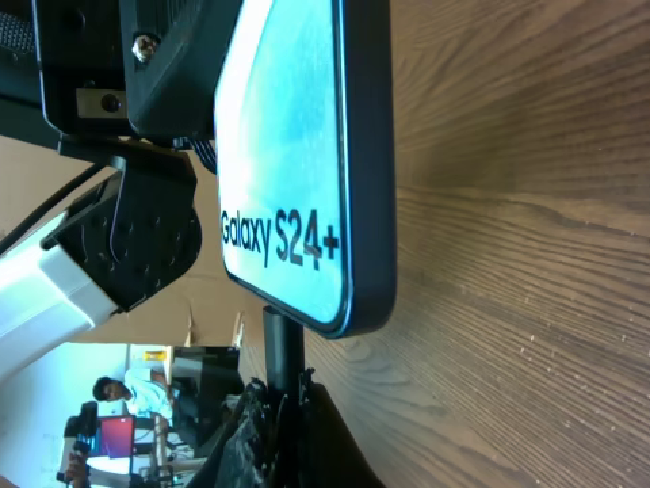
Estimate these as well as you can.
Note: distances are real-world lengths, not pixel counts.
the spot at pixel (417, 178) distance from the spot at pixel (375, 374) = 0.190 m
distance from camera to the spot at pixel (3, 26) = 0.177 m
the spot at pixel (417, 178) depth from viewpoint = 0.391 m
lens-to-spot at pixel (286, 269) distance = 0.078 m
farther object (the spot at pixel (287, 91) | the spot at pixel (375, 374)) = the spot at pixel (375, 374)
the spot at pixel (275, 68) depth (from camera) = 0.075 m
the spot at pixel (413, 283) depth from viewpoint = 0.385 m
